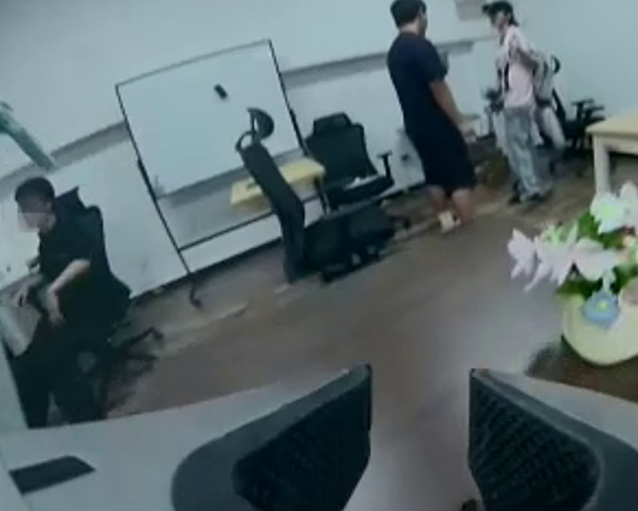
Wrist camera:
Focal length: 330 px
| measured depth of the point at (430, 419) | 1.1 feet |
| the point at (454, 5) z-depth | 8.7 feet |
| closer one (the point at (492, 205), the point at (180, 365)) | the point at (180, 365) |
| spatial distance the point at (492, 205) to the point at (204, 347) | 8.2 feet |
| distance the point at (180, 365) to the point at (244, 130) | 7.8 feet |
| the point at (483, 51) distance from viewpoint | 9.5 feet |
| the point at (204, 347) observed depth | 2.1 feet |
